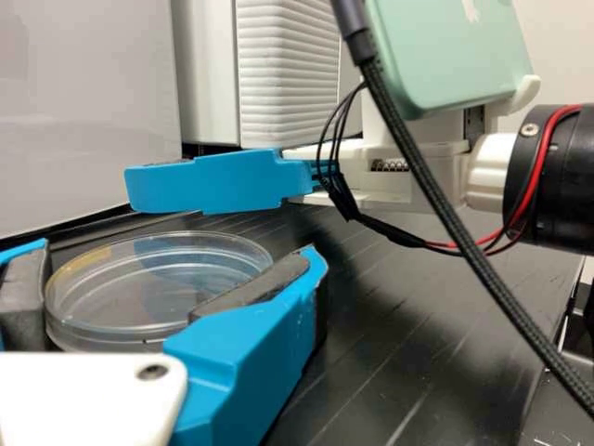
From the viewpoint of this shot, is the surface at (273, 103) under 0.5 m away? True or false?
True.
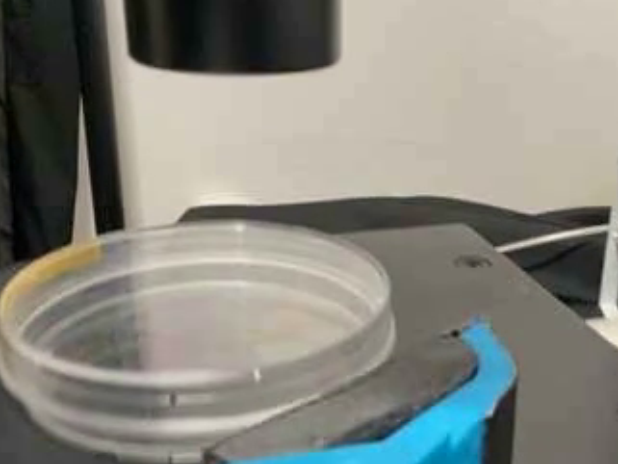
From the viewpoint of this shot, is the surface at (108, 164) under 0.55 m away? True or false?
False.
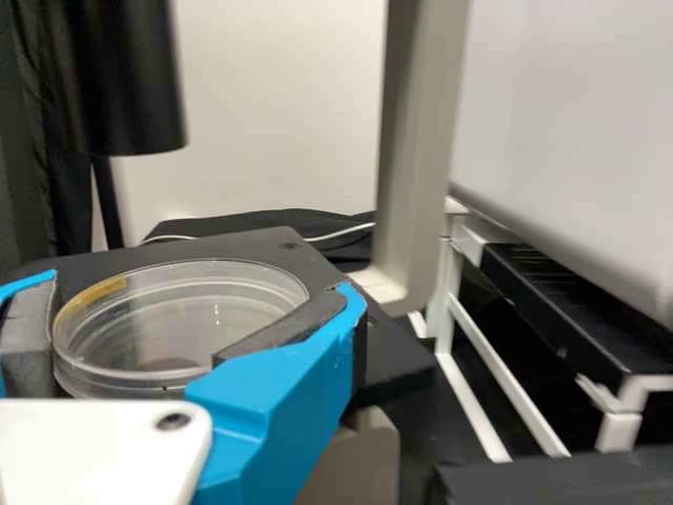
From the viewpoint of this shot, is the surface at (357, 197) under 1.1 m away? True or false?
True.
